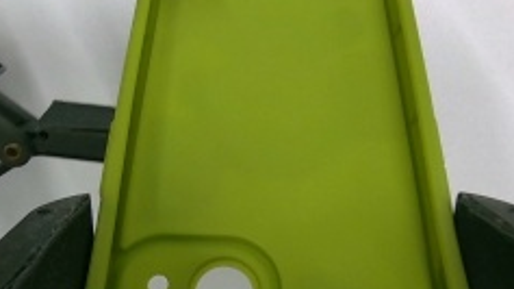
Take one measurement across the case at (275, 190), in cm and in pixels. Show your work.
Actual size ≈ 7.0 cm
Opposite edges: (103, 190), (447, 190)
Apparent size = 447 - 103 = 344 px
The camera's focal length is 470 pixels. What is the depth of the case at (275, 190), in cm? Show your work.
Distance from the camera = focal length × actual size / apparent size = 470 × 7.0 / 344 = 9.6 cm
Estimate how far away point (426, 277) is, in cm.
9.3
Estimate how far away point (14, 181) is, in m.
0.25
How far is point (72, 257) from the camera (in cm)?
8.3
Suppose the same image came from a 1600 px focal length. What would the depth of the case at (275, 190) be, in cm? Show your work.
Distance from the camera = focal length × actual size / apparent size = 1600 × 7.0 / 344 = 32.6 cm
